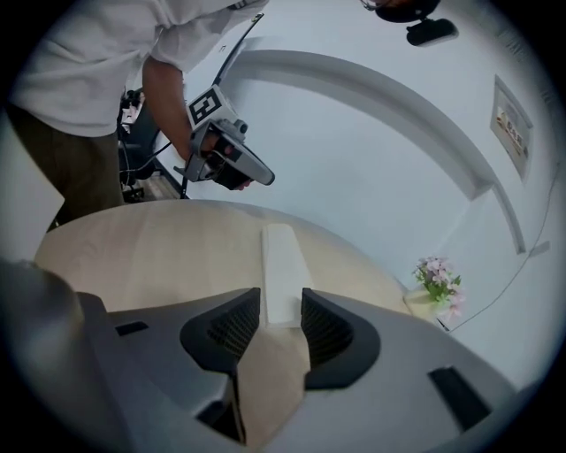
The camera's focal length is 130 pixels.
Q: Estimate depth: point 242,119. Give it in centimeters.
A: 82.2
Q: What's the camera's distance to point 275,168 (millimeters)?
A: 821
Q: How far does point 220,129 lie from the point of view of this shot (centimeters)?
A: 15.8
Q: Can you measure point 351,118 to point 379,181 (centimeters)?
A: 38.4
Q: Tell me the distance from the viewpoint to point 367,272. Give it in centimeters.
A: 33.8
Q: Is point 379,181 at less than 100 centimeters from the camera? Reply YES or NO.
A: YES
